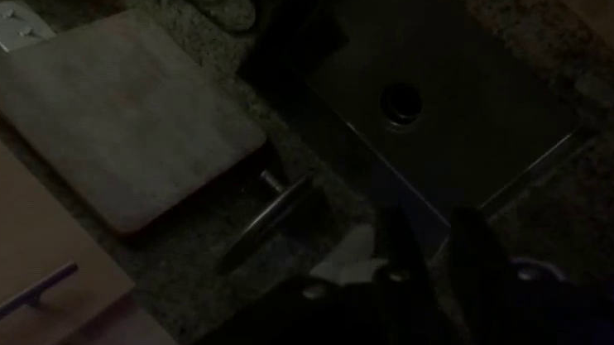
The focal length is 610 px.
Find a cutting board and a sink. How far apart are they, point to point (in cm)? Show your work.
Cutting board: at (120, 120), depth ≈ 107.2 cm
Sink: at (451, 120), depth ≈ 114.8 cm
Offset in the image plane ≈ 60.1 cm
Depth offset = 114.8 - 107.2 = 7.6 cm
Total distance = √(offset in the image plane² + depth offset²) = √(60.1² + 7.6²) = 60.6 cm
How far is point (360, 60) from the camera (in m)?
1.186
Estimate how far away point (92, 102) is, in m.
1.067
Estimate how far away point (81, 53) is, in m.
1.121
